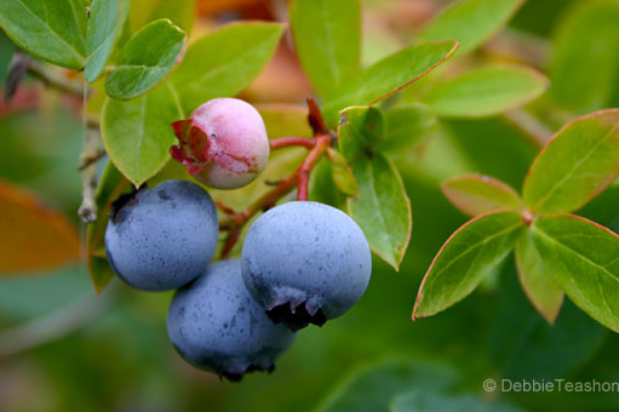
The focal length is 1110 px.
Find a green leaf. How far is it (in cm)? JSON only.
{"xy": [322, 11], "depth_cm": 13.3}
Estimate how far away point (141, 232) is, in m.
0.11
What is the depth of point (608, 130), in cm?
12.3
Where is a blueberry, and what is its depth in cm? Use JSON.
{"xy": [305, 263], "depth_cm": 10.7}
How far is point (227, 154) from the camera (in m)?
0.11
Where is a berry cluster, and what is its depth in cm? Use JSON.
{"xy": [268, 268], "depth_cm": 10.7}
